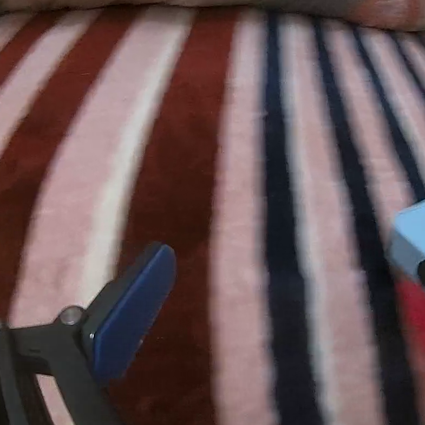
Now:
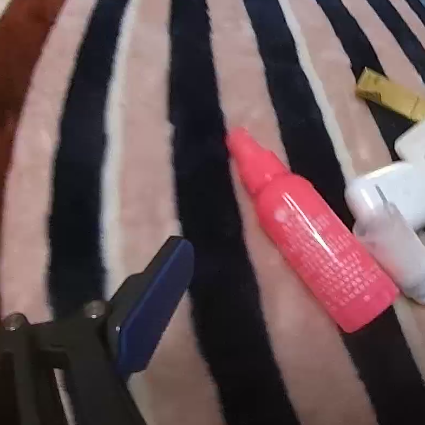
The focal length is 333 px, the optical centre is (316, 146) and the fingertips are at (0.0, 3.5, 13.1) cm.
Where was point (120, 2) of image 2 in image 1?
[285, 133]
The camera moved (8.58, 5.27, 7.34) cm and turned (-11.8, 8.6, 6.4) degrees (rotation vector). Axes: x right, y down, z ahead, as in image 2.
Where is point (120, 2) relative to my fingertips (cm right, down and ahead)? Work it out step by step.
In image 1: (285, 133)
Lens distortion: too large to triangulate
Depth ≈ 22.7 cm
Right of the camera ≈ -16.6 cm
Down from the camera ≈ -12.3 cm
From the fingertips = (right, down, depth) - fingertips = (-16.6, -12.3, 22.7) - (0.0, 3.5, 13.1) = (-16.6, -15.8, 9.6) cm
Is that point where the fingertips would close? no
